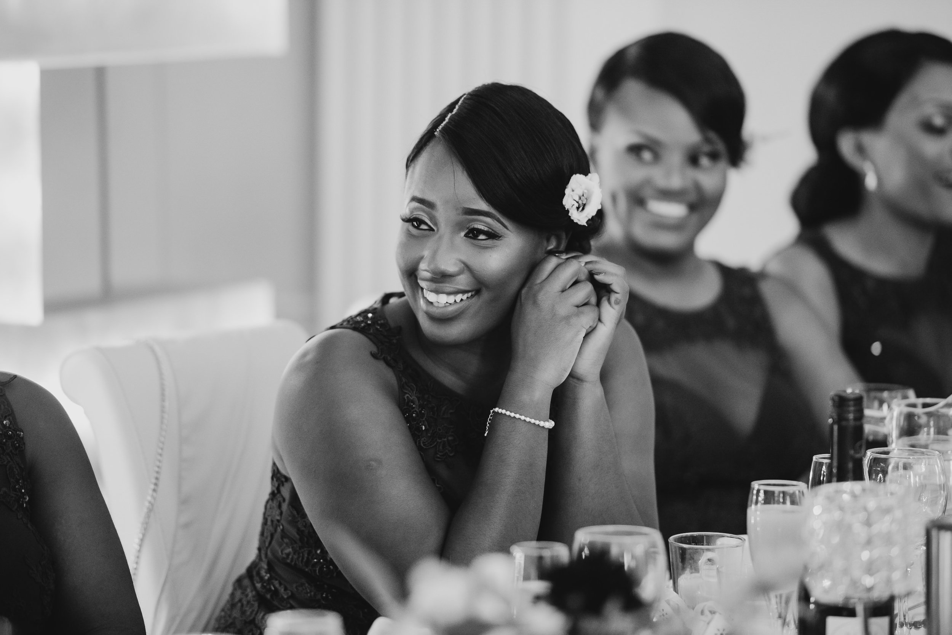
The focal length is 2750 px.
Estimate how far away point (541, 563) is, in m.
2.096
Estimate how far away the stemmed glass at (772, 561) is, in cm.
226.5
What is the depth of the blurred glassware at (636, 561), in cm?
207.7
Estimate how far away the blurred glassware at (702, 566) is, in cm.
224.1
